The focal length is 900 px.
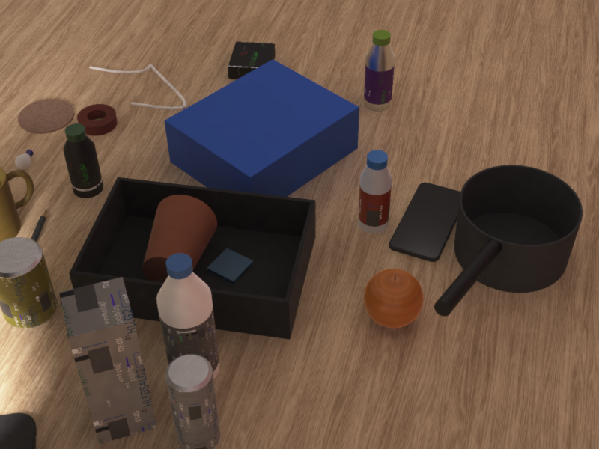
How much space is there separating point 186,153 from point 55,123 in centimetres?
28.1

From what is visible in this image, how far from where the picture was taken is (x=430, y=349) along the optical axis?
47.44 inches

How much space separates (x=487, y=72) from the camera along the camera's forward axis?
5.473 feet

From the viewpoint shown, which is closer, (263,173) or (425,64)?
(263,173)

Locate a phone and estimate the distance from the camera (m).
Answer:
(427,222), 1.370 m

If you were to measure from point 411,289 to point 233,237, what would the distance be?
0.304 m

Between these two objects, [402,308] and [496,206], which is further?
[496,206]

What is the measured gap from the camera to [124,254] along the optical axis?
52.57 inches

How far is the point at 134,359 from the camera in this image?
1.022 m

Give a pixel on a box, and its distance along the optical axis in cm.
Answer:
(248, 57), 166.3 cm

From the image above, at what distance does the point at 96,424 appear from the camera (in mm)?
1078

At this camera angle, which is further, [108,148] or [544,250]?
[108,148]

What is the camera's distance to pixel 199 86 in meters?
1.648

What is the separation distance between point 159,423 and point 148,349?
0.390 ft

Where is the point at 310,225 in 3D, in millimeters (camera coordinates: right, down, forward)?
(15, 2, 1288)

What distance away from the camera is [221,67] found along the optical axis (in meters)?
1.690

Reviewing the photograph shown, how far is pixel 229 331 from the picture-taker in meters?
1.231

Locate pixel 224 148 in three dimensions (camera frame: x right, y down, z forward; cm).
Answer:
(-11.4, -11.6, 138.0)

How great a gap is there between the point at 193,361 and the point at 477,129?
29.23 inches
